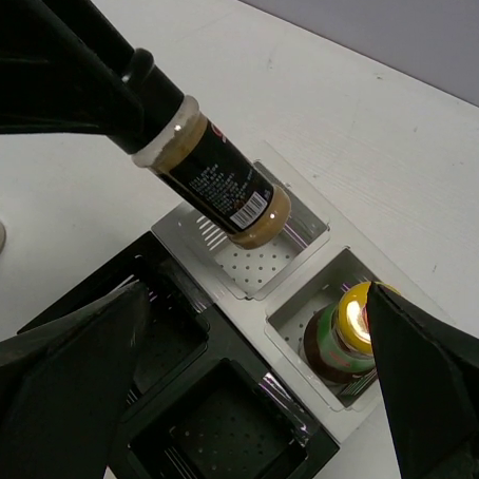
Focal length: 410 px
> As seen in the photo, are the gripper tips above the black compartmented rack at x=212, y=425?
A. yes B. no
A
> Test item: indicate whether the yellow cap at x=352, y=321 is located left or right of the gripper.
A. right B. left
A
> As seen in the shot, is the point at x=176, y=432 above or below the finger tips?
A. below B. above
A
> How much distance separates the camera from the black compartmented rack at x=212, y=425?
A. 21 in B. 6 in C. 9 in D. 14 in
D
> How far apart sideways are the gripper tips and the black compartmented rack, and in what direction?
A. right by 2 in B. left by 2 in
B
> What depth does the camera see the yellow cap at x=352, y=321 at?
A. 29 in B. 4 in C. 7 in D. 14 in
C
